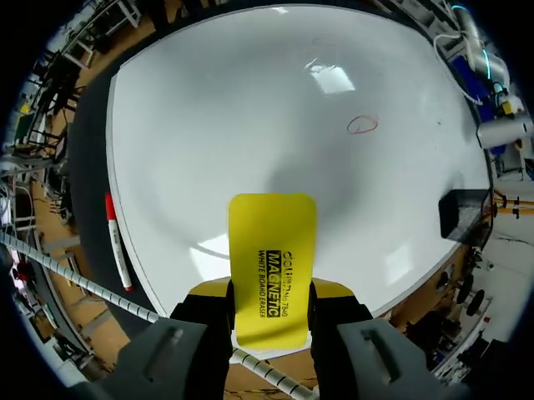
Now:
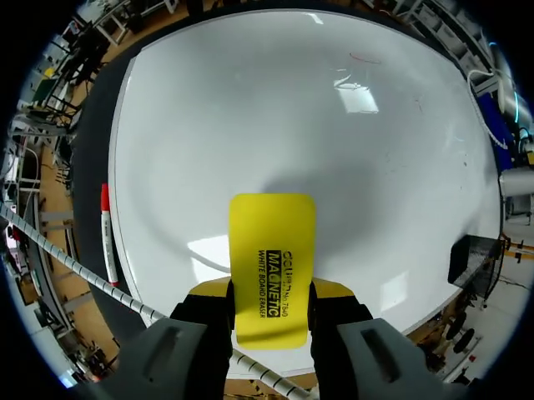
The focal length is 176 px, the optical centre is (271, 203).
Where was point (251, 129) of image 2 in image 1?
[238, 122]
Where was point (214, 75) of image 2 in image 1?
[197, 78]
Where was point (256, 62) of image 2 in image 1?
[234, 60]
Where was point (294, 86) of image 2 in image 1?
[271, 77]
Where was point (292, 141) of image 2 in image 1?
[276, 126]
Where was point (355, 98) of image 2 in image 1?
[330, 80]
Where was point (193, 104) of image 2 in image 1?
[181, 108]
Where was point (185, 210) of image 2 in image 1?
[189, 203]
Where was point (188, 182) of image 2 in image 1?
[188, 178]
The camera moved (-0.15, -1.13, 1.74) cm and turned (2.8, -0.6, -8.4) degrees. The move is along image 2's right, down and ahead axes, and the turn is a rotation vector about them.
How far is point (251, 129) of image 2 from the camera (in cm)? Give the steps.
In image 1: (238, 122)
Lens distortion: too large to triangulate
Depth by eye ≈ 16.0 cm
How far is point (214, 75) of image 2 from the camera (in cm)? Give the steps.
In image 1: (197, 78)
Lens distortion: too large to triangulate
Depth by eye ≈ 16.2 cm
